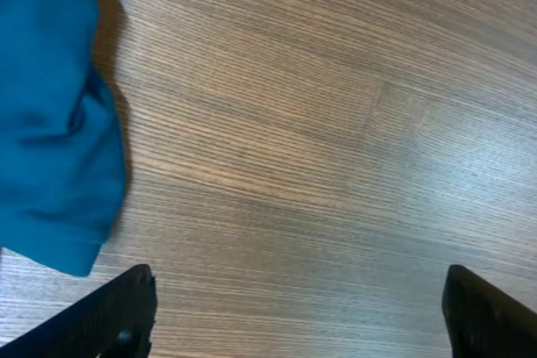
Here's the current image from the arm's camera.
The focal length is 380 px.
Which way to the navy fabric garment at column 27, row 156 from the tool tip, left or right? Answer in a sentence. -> In the photo, the navy fabric garment at column 27, row 156 is found to the left of the gripper.
